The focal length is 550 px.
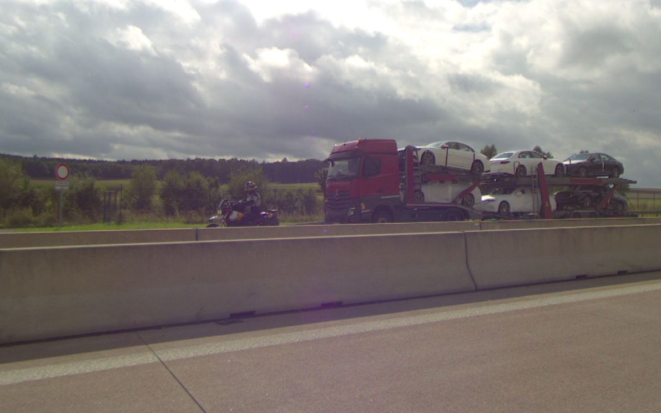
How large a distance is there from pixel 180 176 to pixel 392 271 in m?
68.5

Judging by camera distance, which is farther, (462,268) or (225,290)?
(462,268)

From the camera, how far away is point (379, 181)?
22.1 metres

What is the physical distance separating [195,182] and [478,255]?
66283 mm

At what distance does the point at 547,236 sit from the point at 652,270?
2389 millimetres

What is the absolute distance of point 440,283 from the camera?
7.68 metres

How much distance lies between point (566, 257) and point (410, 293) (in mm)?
3443

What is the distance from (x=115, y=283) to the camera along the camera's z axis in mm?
5523

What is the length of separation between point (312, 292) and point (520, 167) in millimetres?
22693

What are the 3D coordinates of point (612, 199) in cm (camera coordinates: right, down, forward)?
(1543, -38, 3022)

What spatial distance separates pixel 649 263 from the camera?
404 inches

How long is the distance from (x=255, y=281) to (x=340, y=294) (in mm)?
1105

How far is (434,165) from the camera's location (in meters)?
23.3

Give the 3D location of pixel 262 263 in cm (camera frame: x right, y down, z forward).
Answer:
(-80, 64, 641)

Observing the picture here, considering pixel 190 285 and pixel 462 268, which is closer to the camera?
pixel 190 285

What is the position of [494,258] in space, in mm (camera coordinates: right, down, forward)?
(2480, 749, 8386)

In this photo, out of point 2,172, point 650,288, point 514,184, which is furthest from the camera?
point 2,172

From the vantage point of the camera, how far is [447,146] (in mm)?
24298

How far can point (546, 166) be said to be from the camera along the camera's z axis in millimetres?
27561

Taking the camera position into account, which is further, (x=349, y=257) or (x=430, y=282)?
(x=430, y=282)

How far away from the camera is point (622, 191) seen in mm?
30548

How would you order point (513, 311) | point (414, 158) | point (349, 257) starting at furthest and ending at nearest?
point (414, 158)
point (349, 257)
point (513, 311)

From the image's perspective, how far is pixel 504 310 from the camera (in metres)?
6.68
